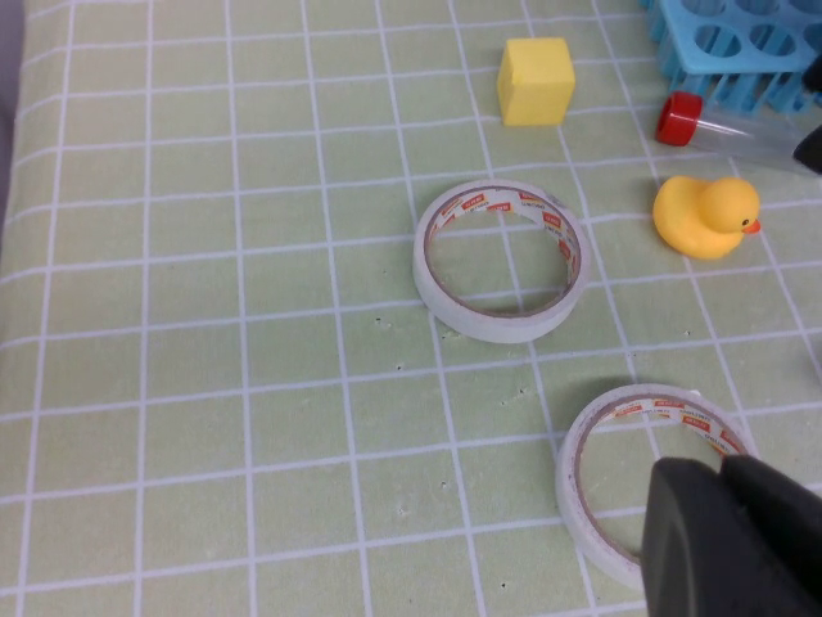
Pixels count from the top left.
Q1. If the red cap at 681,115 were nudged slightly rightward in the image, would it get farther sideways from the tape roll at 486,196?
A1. yes

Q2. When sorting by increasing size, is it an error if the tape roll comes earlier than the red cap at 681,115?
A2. yes

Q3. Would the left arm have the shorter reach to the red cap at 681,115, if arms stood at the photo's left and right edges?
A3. no

